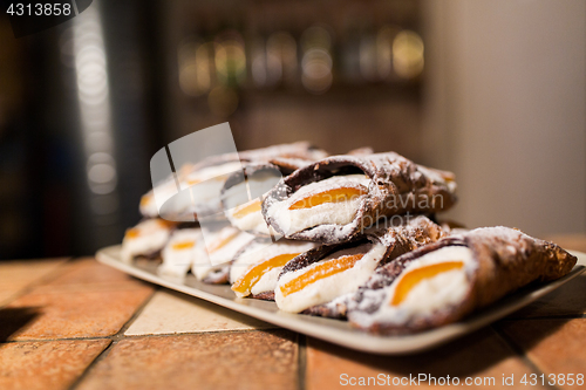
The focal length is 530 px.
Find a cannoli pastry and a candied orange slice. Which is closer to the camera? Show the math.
Cannoli pastry: pixel (454, 279), depth ≈ 27.0 cm
Candied orange slice: pixel (320, 273), depth ≈ 31.6 cm
Depths: 27.0 < 31.6
Closer: cannoli pastry
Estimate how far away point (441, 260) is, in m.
0.28
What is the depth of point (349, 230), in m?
0.32
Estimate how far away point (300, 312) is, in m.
0.31
